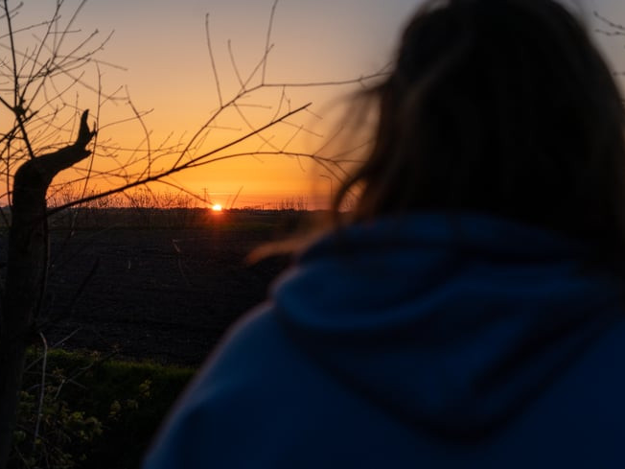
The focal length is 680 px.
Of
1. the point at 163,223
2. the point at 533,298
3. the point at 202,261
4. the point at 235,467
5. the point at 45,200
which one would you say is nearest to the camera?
the point at 533,298

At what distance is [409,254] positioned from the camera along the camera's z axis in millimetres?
753

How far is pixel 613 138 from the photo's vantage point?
84 cm

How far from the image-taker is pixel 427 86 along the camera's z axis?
0.82m

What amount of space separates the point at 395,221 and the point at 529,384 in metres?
0.23

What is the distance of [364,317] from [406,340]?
5cm

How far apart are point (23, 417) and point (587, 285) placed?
3604mm

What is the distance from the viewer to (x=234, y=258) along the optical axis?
20018 millimetres

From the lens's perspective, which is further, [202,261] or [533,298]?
[202,261]

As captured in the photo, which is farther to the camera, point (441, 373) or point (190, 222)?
point (190, 222)

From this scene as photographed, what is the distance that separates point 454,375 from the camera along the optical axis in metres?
0.69

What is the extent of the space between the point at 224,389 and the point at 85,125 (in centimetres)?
190

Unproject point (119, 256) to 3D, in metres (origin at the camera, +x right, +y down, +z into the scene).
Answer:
(-6.50, 0.74, 23.08)

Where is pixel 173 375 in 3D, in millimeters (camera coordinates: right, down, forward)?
(-1436, 1461, 7105)

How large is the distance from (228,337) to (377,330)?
0.25 m

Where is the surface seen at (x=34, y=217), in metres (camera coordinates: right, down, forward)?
(-0.96, -0.06, 2.37)

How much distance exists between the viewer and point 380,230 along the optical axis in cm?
79

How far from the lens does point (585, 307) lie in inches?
28.5

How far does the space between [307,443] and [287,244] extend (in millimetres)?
382

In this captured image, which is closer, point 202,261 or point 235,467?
point 235,467

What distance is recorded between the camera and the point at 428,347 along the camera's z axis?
73 centimetres

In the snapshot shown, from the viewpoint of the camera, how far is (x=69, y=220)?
272 cm

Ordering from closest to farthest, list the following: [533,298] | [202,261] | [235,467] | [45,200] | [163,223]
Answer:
1. [533,298]
2. [235,467]
3. [45,200]
4. [163,223]
5. [202,261]
